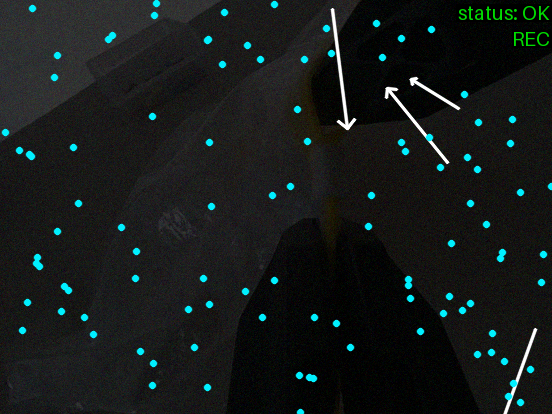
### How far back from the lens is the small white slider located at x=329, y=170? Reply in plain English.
In this image, the depth of the small white slider located at x=329, y=170 is roughly 8.3 centimeters.

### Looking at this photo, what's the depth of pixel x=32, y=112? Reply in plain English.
Along the camera's viewing axis, pixel x=32, y=112 is 68.6 centimeters out.

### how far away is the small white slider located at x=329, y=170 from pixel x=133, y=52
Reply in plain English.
The direct distance between pixel x=133, y=52 and the small white slider located at x=329, y=170 works out to 46.9 centimeters.

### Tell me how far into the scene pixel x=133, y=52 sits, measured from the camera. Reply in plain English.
The range from the camera to pixel x=133, y=52 is 47.6 centimeters.

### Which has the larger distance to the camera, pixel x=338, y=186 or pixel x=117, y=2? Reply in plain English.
Between pixel x=117, y=2 and pixel x=338, y=186, the one that lies farther from the camera is pixel x=117, y=2.

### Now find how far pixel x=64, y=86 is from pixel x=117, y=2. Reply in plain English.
Pixel x=117, y=2 and pixel x=64, y=86 sit about 17.6 centimeters from each other.

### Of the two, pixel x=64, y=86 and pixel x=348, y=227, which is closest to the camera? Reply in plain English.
Checking pixel x=64, y=86 against pixel x=348, y=227, the one with less depth is pixel x=348, y=227.

